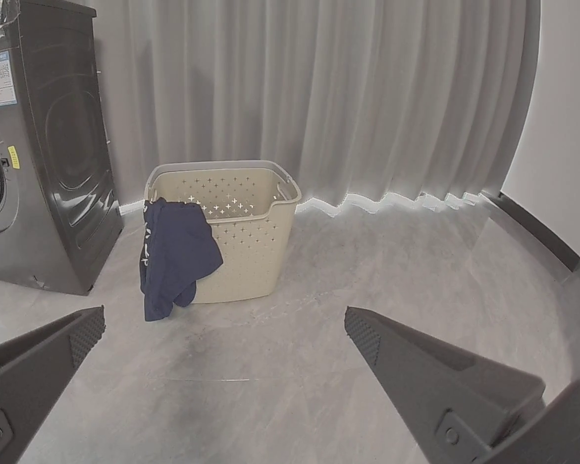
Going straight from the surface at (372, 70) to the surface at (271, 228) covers 77.6 centimeters.
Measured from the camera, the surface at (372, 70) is 90.4 centimeters away.
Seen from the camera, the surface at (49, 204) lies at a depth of 42.5 centimeters.
